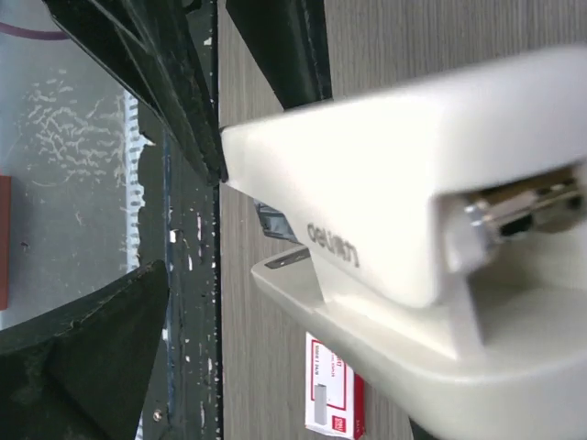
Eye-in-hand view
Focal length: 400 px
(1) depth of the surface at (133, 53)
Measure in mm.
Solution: 116
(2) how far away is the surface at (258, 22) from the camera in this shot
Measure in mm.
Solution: 116
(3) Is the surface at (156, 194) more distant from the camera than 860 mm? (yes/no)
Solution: No
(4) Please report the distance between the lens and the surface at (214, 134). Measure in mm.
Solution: 100
